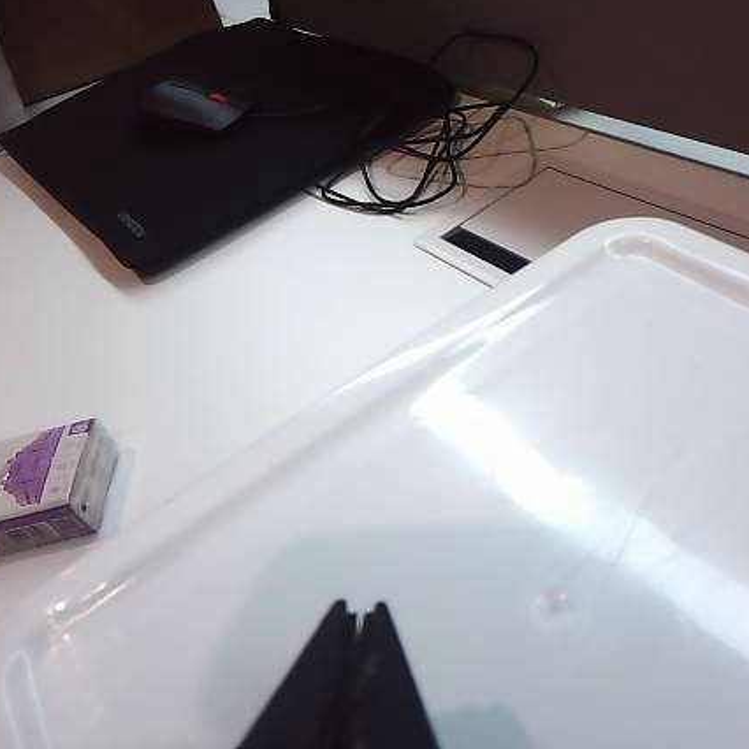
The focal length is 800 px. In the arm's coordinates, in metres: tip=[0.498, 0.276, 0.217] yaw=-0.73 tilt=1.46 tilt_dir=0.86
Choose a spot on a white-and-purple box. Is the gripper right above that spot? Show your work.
White-and-purple box: pixel (23, 493)
Spot straight below the gripper: below the image
Gap right in the image ≈ -0.214 m
Gap up in the image ≈ 0.182 m
Image right, in the arm's axes = (cos(yaw), sin(yaw)) = (cos(-0.73), sin(-0.73)) = (0.745, -0.667)
Image up, in the arm's axes = (-sin(yaw), cos(yaw)) = (0.667, 0.745)
Move = gap right * image right + gap up * image up = -0.214 * (0.745, -0.667) + 0.182 * (0.667, 0.745) = (-0.038, 0.278) m
Target = tip + move = (0.498, 0.276) + (-0.038, 0.278) = (0.460, 0.554) m
Length of the move = sqrt((-0.038)^2 + 0.278^2) = 0.281 m
Lined up (within 0.02 m)? 0.281 >= 0.02, so no
